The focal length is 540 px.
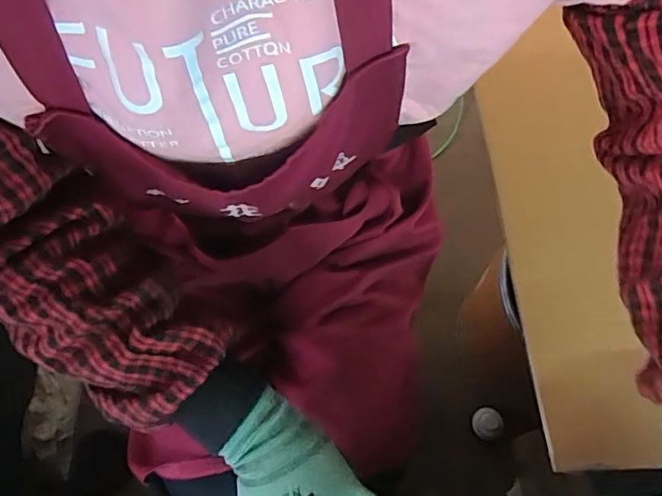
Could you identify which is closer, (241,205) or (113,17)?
(113,17)

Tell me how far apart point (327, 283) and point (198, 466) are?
207 mm

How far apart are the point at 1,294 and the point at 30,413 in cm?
102.0

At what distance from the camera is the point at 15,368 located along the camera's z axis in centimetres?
117.6

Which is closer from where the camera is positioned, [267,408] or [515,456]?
[267,408]

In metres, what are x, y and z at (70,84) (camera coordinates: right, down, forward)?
(-0.122, -0.076, 0.256)

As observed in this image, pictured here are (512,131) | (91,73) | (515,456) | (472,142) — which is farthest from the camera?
(472,142)

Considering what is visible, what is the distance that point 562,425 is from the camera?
51.0cm

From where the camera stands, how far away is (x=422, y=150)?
22.24 inches

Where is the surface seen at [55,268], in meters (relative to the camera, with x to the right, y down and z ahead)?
(-0.172, 0.013, 0.342)

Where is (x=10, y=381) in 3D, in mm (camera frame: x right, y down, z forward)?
(-673, 280, 1150)

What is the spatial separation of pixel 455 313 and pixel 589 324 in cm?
83.0

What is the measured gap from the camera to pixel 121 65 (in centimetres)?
23.8

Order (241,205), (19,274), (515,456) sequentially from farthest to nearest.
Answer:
(515,456) → (241,205) → (19,274)

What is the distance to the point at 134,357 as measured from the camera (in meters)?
0.34

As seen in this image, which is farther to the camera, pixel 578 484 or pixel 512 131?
pixel 578 484

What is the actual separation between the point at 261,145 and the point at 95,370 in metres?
0.18

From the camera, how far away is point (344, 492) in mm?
354

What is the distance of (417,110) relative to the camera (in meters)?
0.38

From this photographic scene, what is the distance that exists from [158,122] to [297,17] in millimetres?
82

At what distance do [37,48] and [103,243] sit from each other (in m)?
0.16

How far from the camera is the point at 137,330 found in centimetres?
34.3

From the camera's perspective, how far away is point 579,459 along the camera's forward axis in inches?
19.54
